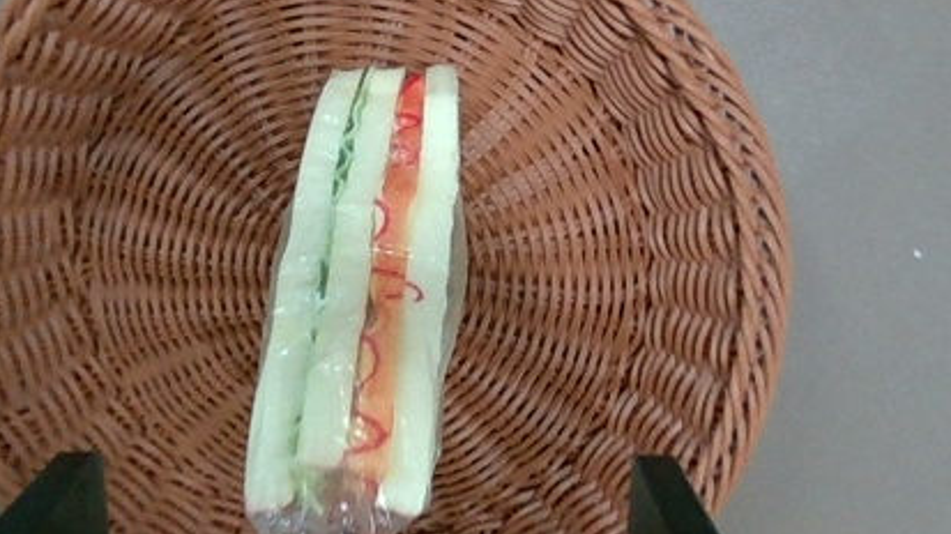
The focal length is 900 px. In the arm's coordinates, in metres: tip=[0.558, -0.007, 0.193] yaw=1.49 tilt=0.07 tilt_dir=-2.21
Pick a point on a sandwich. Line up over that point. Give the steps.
Sandwich: at (362, 309)
Going straight down, the gripper lands at: (414, 332)
Error right in the picture ~ -0.015 m
Error up in the picture ~ 0.006 m
Picture right, in the arm's axes = (cos(yaw), sin(yaw)) = (cos(1.49), sin(1.49)) = (0.081, 0.997)
Picture up, in the arm's axes = (-sin(yaw), cos(yaw)) = (-0.997, 0.081)
Move = error right * picture right + error up * picture up = -0.015 * (0.081, 0.997) + 0.006 * (-0.997, 0.081) = (-0.007, -0.014) m
Goal = tip + move = (0.558, -0.007) + (-0.007, -0.014) = (0.551, -0.021) m
Length of the move = sqrt((-0.007)**2 + (-0.014)**2) = 0.016 m
Lined up to begin with (within 0.02 m)? 0.016 < 0.02, so yes
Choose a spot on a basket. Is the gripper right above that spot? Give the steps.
Basket: at (44, 102)
Going straight down, the gripper lands at: (414, 332)
Error right in the picture ~ -0.133 m
Error up in the picture ~ 0.062 m
Picture right, in the arm's axes = (cos(yaw), sin(yaw)) = (cos(1.49), sin(1.49)) = (0.081, 0.997)
Picture up, in the arm's axes = (-sin(yaw), cos(yaw)) = (-0.997, 0.081)
Move = error right * picture right + error up * picture up = -0.133 * (0.081, 0.997) + 0.062 * (-0.997, 0.081) = (-0.073, -0.128) m
Goal = tip + move = (0.558, -0.007) + (-0.073, -0.128) = (0.485, -0.135) m
Length of the move = sqrt((-0.073)**2 + (-0.128)**2) = 0.147 m
Lined up (within 0.02 m)? 0.147 >= 0.02, so no
